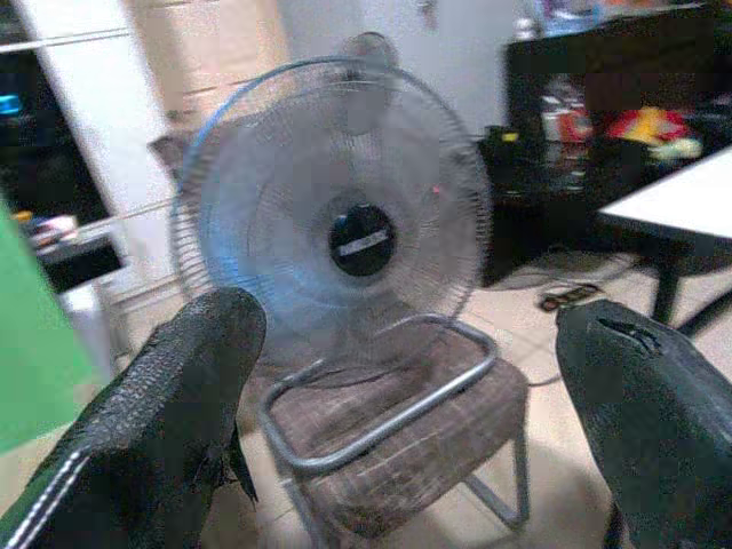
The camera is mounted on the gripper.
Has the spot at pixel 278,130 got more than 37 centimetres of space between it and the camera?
yep

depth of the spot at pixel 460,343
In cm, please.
84.6 centimetres

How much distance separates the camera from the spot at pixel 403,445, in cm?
69.4 centimetres

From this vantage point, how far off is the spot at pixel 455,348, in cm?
83.8 centimetres

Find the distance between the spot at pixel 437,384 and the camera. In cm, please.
77.2 centimetres

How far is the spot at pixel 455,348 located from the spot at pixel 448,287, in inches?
6.7 inches

